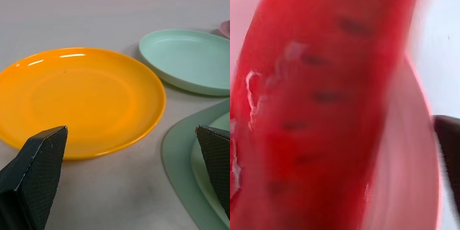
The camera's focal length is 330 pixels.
the spot at (396, 208) camera distance: 146 mm
depth reading for the spot at (271, 64): 100 mm
which farther the spot at (381, 201) vs the spot at (448, 122): the spot at (381, 201)
3D distance between the spot at (271, 64) and the spot at (277, 79): 6 mm
line length the spot at (277, 70) to the spot at (396, 208): 83 mm
viewer distance to the spot at (277, 79): 98 mm
